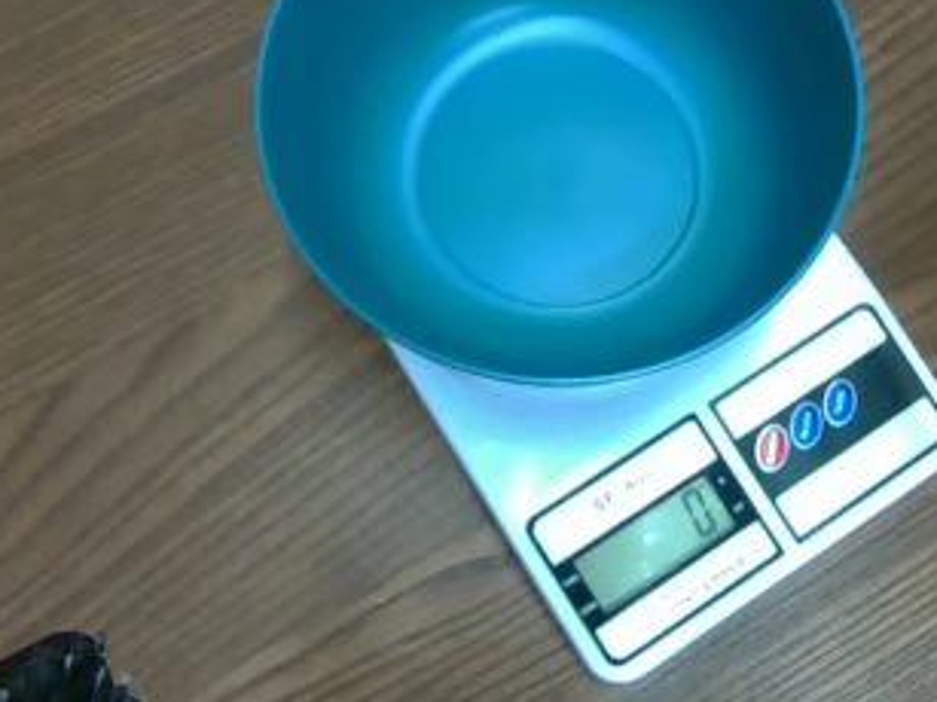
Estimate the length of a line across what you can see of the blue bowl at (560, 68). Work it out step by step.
Actual size ~ 16.7 cm
Edge pixels: (257, 105), (865, 105)
Size in pixels = 865 - 257 = 608 px
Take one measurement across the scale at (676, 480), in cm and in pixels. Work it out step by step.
Actual size ~ 15.2 cm
Edge pixels: (500, 524), (875, 289)
Size in pixels = sqrt((875 - 500)**2 + (524 - 289)**2) = 443 px
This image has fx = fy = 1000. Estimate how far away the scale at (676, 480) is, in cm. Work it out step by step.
Distance = focal length * actual size / size in pixels = 1000 * 15.2 / 443 = 34.3 cm
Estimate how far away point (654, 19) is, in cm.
34.0
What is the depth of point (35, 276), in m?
0.357
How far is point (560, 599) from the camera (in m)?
0.320
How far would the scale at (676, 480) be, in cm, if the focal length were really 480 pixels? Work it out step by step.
Distance = focal length * actual size / size in pixels = 480 * 15.2 / 443 = 16.5 cm
